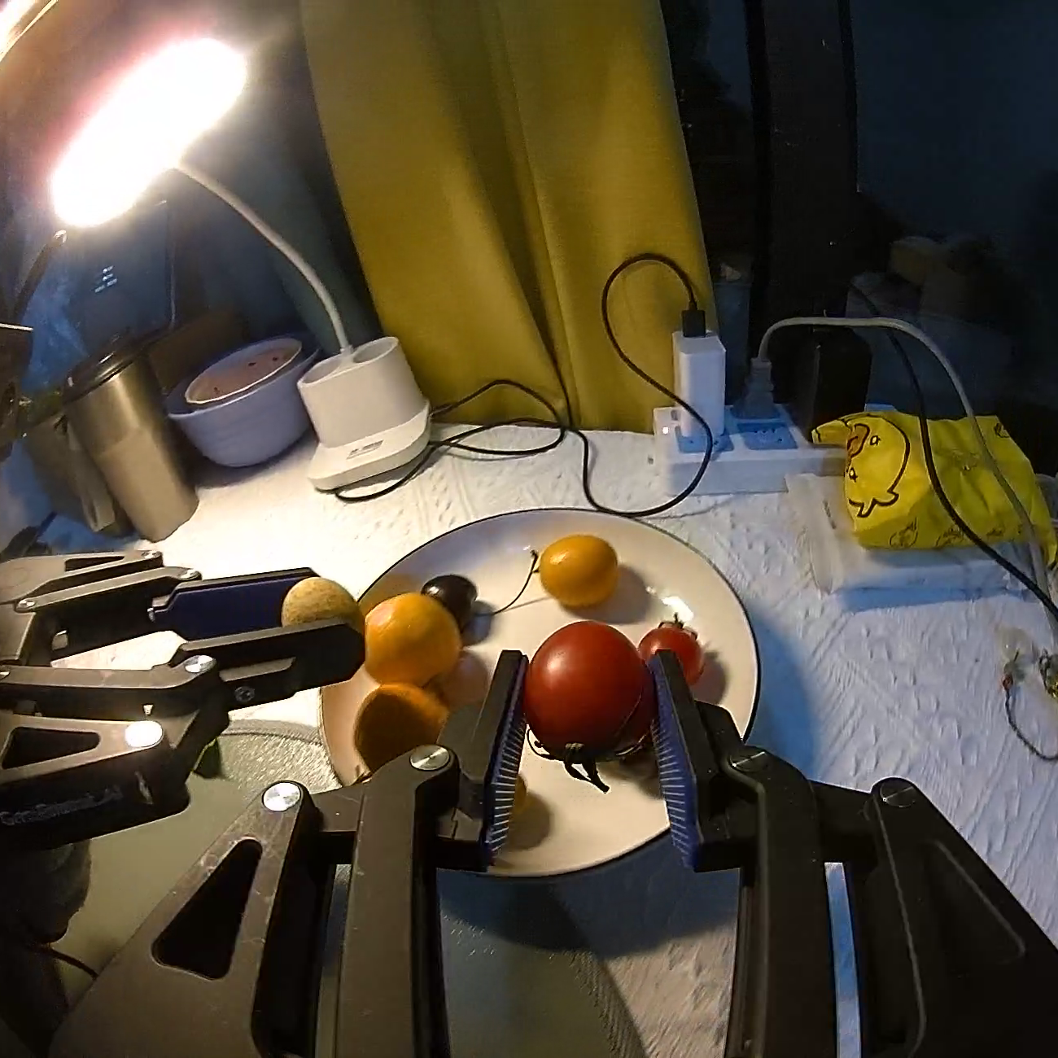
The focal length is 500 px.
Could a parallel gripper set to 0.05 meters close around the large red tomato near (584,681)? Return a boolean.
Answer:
True
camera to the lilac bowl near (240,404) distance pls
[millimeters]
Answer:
308 millimeters
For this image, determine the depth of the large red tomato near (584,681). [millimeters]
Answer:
101 millimeters
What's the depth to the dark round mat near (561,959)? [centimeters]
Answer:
12.0 centimeters
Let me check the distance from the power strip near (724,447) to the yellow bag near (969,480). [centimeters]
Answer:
14.6 centimeters
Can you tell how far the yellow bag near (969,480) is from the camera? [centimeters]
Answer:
19.1 centimeters
